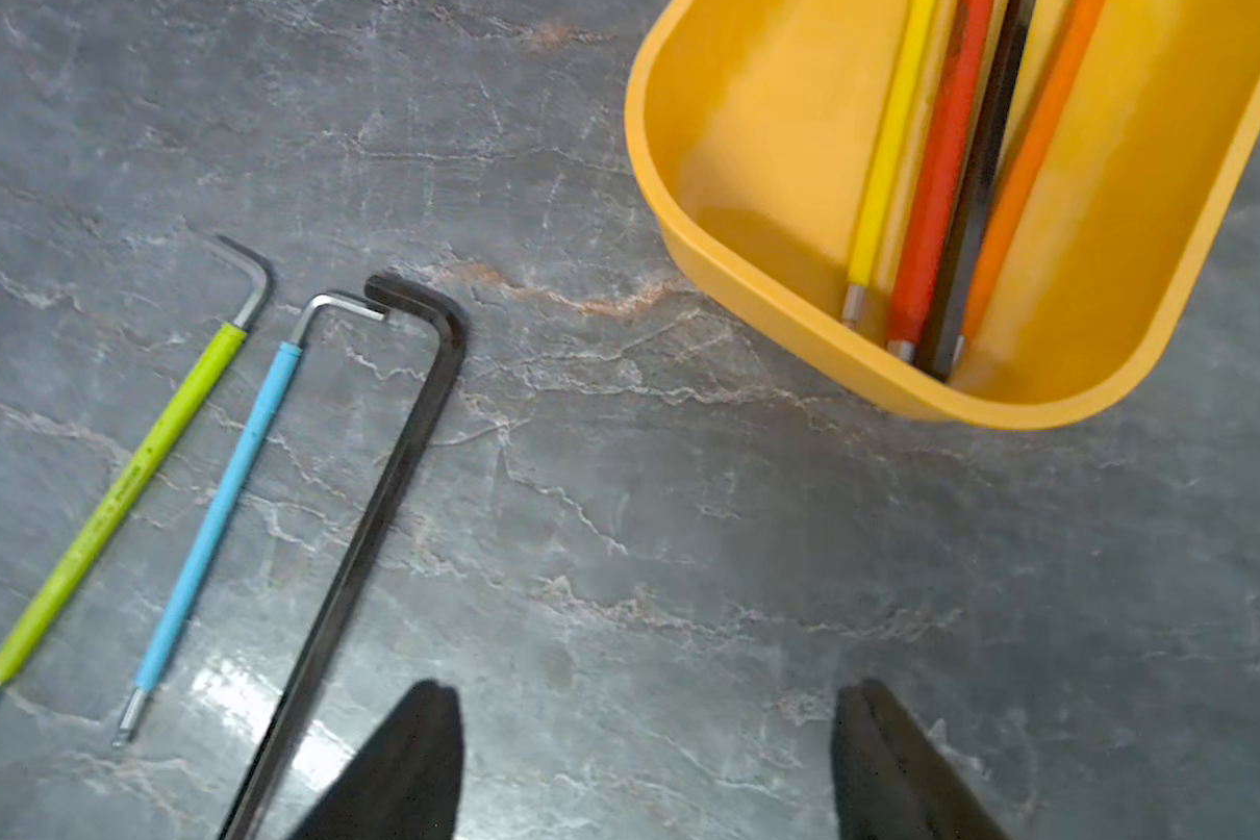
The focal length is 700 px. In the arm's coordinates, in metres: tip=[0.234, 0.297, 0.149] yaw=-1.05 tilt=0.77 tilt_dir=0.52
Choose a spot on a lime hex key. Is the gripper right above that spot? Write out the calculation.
Lime hex key: at (230, 337)
Spot straight below the gripper: (638, 639)
Gap right in the picture: about -0.145 m
Gap up in the picture: about 0.093 m
Picture right, in the arm's axes = (cos(yaw), sin(yaw)) = (cos(-1.05), sin(-1.05)) = (0.498, -0.867)
Picture up, in the arm's axes = (-sin(yaw), cos(yaw)) = (0.867, 0.498)
Move = gap right * picture right + gap up * picture up = -0.145 * (0.498, -0.867) + 0.093 * (0.867, 0.498) = (0.008, 0.172) m
Target = tip + move = (0.234, 0.297) + (0.008, 0.172) = (0.242, 0.469) m
Length of the move = sqrt(0.008^2 + 0.172^2) = 0.172 m
Lined up (within 0.02 m)? 0.172 >= 0.02, so no
